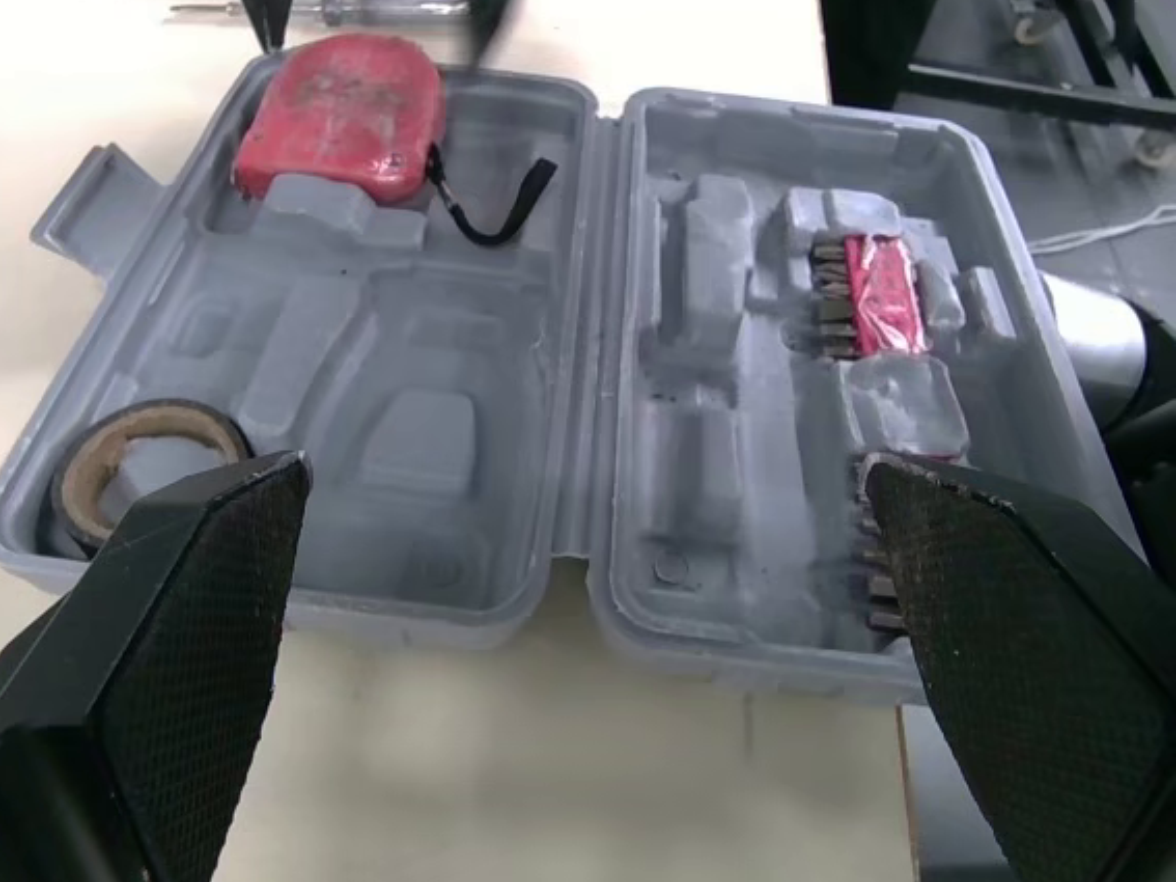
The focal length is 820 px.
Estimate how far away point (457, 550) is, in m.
0.181
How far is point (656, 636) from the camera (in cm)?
15.8
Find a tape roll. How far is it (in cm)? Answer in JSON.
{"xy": [129, 470], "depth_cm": 18.5}
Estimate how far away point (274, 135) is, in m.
0.249
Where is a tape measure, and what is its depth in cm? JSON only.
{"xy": [341, 111], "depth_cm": 25.3}
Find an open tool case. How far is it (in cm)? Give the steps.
Position in the image: (430, 418)
Edge pixels: (93, 316), (1093, 432)
Span in pixels = √((1093 − 93)² + (432 − 316)²) = 1007 px
Actual span ≈ 25.0 cm
Depth = focal length × actual span ÷ span in pixels = 820 × 25.0 ÷ 1007 = 20.4 cm
